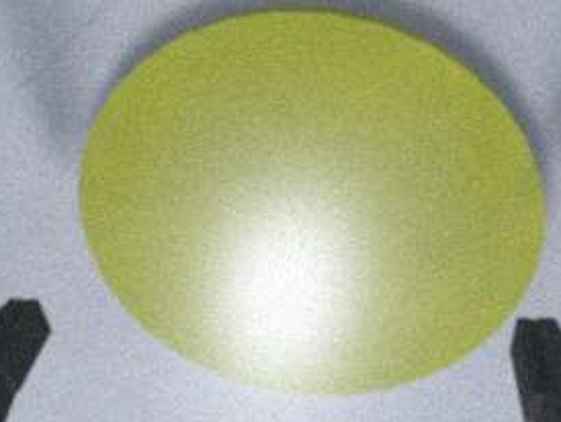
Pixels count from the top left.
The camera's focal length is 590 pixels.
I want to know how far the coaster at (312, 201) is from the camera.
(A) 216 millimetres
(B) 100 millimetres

B

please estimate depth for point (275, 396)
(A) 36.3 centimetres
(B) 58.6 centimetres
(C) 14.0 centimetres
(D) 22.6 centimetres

C

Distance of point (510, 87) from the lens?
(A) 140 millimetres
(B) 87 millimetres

B

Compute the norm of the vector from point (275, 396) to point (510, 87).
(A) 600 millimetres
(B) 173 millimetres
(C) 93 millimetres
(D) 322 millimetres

C

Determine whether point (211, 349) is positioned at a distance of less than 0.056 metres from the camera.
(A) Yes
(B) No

B

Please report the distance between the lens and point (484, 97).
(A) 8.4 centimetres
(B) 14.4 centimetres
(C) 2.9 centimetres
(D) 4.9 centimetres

A

